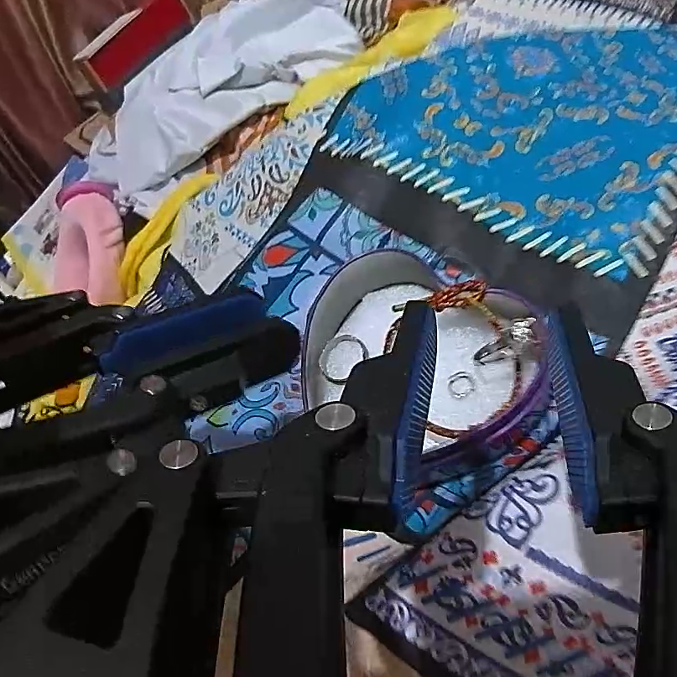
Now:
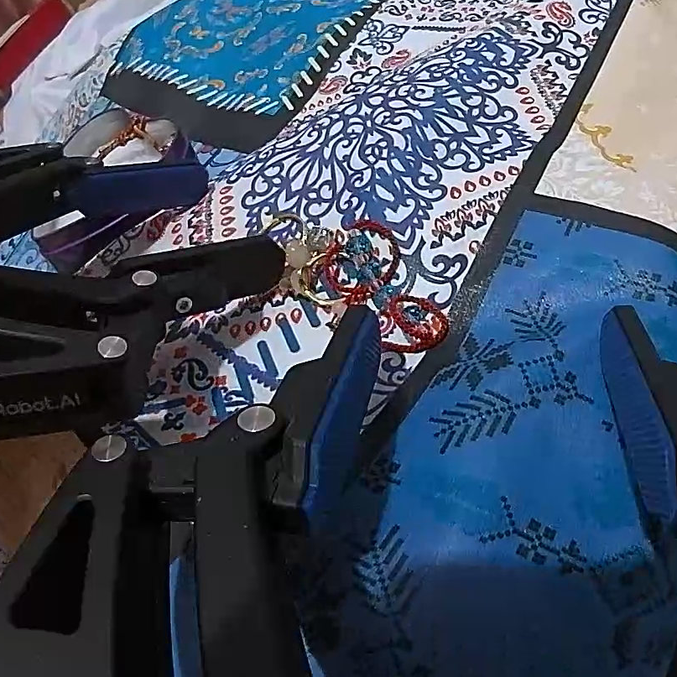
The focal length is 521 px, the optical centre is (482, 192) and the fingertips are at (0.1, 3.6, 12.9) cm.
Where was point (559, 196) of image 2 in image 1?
out of view
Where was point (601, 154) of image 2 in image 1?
out of view
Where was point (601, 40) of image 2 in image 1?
out of view
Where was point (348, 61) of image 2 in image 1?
out of view
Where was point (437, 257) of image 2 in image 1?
out of view
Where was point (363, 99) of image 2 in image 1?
out of view
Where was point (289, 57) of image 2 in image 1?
[617, 194]
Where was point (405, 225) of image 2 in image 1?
out of view
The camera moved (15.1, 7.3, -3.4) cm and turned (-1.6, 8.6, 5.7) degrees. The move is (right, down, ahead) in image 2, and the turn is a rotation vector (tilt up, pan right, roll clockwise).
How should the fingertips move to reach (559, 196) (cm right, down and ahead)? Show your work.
Match in image 1: out of view, so can't triangulate
Depth: about 16.2 cm
Right of the camera = (x - centre x) * depth / focal length = (559 - 482) * 16.2 / 521 = 2.4 cm
Down from the camera = (y - centre y) * depth / focal length = (196 - 192) * 16.2 / 521 = 0.1 cm
Offset = (right, down, depth) - fingertips = (2.4, 0.1, 16.2) - (0.1, 3.6, 12.9) = (2.3, -3.5, 3.3) cm
Between the fingers? no
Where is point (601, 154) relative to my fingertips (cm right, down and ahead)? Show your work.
Match in image 1: out of view, so can't triangulate
Depth: about 17.9 cm
Right of the camera = (x - centre x) * depth / focal length = (601 - 482) * 17.9 / 521 = 4.1 cm
Down from the camera = (y - centre y) * depth / focal length = (154 - 192) * 17.9 / 521 = -1.3 cm
Offset = (right, down, depth) - fingertips = (4.1, -1.3, 17.9) - (0.1, 3.6, 12.9) = (4.0, -4.9, 5.0) cm
Between the fingers? no
